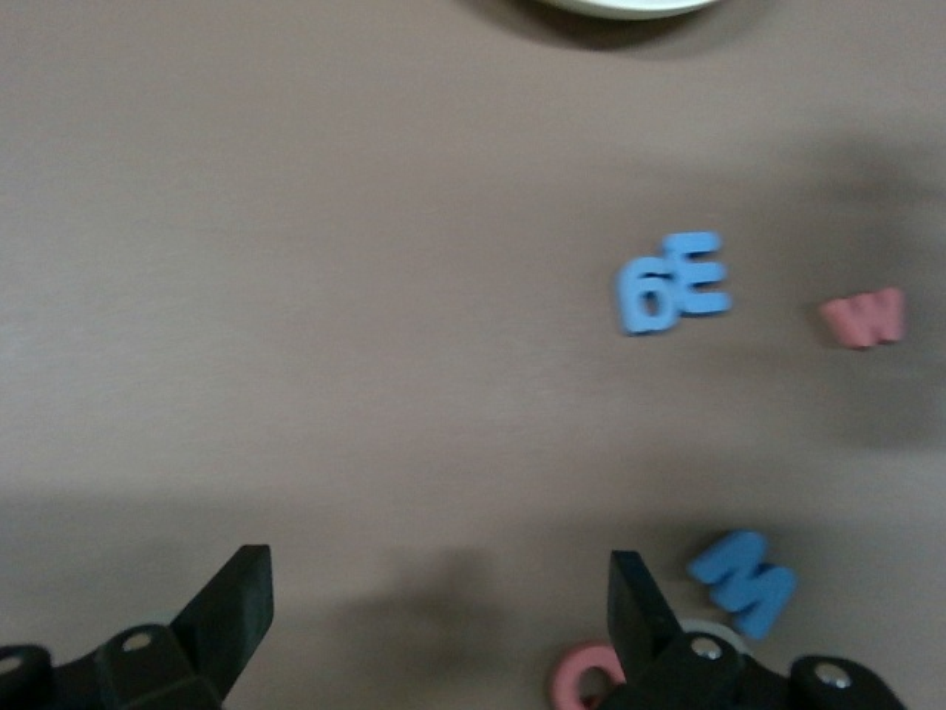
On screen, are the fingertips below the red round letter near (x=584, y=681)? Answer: no
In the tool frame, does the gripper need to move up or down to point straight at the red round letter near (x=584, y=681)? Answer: down
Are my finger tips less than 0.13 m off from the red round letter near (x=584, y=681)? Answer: yes
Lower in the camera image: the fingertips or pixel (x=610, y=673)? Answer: pixel (x=610, y=673)
